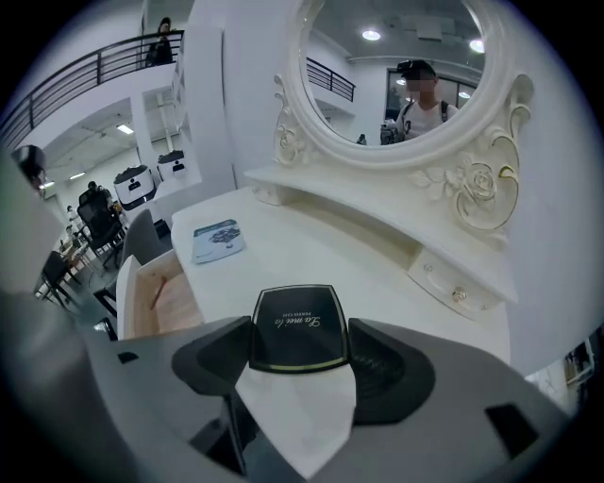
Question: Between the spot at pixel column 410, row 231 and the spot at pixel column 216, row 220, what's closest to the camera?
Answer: spot at pixel column 410, row 231

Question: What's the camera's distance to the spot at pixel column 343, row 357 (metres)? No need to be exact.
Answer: 0.07

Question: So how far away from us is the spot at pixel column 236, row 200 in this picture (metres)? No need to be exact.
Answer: 0.49

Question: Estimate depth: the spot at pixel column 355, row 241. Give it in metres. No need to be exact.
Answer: 0.30

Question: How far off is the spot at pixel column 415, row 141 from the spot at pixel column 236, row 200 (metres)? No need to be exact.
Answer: 0.54

